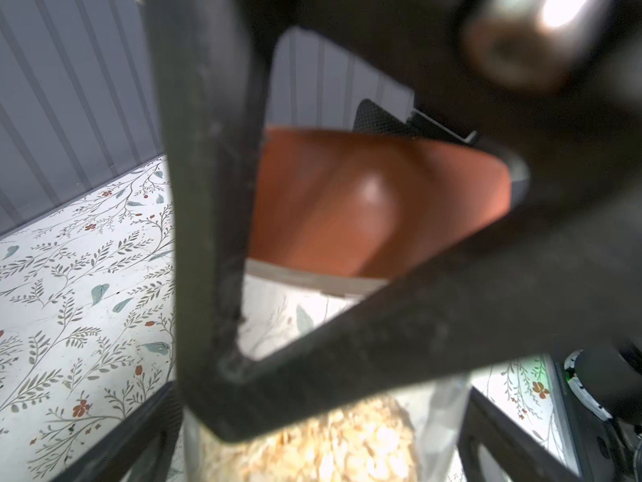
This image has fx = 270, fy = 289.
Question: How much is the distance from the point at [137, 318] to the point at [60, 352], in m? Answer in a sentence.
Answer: distance from the point at [137, 318] to the point at [60, 352] is roughly 0.070 metres

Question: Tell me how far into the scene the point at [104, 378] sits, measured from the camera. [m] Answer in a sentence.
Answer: The point at [104, 378] sits 0.254 metres from the camera.

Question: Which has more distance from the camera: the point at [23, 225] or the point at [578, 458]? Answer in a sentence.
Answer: Looking at the point at [578, 458] and the point at [23, 225], the one further back is the point at [23, 225].

